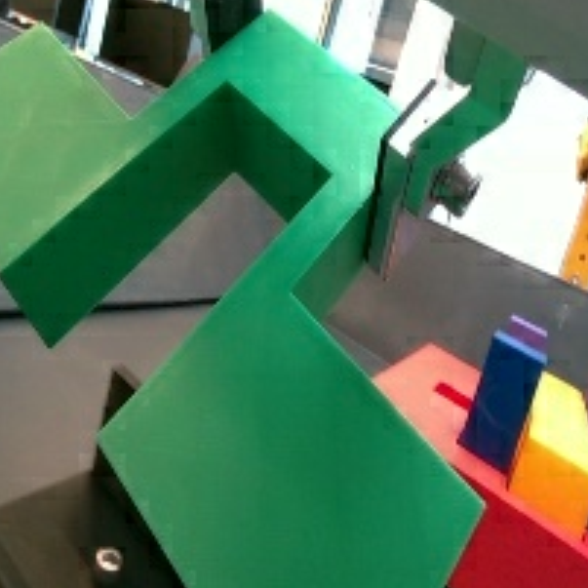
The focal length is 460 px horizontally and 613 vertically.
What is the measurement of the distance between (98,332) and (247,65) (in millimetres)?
274

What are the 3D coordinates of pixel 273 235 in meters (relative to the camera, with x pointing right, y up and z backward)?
(-0.030, 0.065, -0.670)

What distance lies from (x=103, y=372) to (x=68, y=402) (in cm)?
4.3

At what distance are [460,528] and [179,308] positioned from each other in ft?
1.341

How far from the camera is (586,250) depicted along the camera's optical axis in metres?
0.553

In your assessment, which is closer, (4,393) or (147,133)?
(147,133)

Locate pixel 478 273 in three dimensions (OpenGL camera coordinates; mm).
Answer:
(218, 19, -546)

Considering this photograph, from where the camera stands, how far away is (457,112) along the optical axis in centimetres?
9.5

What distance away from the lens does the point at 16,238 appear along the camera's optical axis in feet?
0.345

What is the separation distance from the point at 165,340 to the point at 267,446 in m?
0.320

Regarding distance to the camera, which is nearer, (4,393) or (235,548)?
(235,548)

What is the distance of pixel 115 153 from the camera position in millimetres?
116

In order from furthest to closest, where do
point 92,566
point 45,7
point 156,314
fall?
point 45,7 → point 156,314 → point 92,566

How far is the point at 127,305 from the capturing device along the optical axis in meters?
0.408

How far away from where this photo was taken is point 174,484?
0.084m

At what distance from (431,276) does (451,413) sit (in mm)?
258

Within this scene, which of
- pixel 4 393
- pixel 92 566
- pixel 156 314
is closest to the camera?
pixel 92 566

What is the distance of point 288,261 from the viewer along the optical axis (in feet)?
0.341

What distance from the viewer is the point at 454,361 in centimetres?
46.6

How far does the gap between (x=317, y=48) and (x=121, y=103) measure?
0.403 metres

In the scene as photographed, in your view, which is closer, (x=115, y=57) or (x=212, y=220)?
(x=212, y=220)

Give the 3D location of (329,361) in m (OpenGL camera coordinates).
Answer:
(0.007, -0.010, -0.094)

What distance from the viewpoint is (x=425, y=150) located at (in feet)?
0.334
